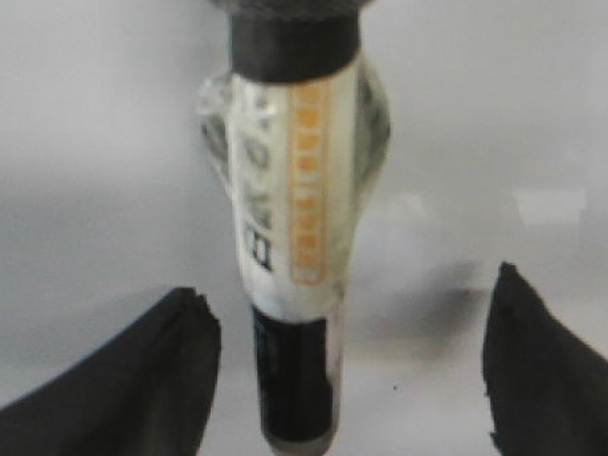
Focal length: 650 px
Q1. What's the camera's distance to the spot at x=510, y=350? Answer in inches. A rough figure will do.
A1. 4 in

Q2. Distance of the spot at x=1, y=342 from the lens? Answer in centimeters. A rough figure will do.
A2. 15 cm

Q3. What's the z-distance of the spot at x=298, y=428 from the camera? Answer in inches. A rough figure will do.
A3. 5 in

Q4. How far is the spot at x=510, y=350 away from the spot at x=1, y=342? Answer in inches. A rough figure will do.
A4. 4 in

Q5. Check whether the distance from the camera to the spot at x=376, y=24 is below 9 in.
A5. Yes

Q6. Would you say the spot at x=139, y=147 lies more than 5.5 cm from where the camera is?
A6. Yes

